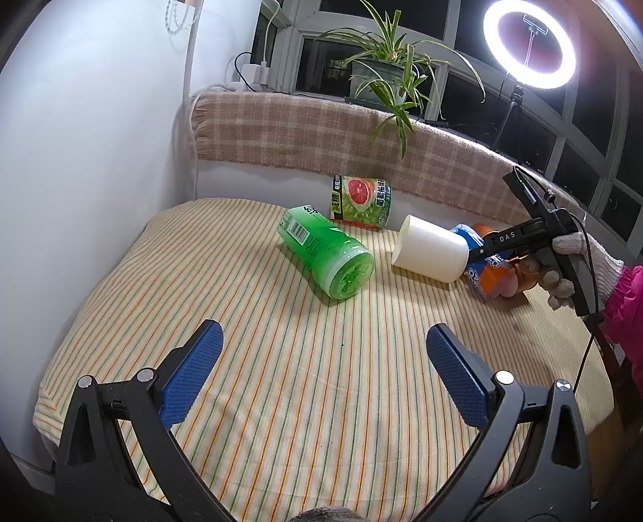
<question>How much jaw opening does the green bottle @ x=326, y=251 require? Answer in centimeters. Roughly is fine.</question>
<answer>6 cm</answer>
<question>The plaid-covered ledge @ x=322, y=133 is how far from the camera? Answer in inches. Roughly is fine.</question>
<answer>15 in</answer>
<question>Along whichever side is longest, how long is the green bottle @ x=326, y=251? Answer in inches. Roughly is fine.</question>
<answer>5 in</answer>
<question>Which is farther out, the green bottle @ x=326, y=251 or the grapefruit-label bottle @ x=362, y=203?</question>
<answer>The grapefruit-label bottle</answer>
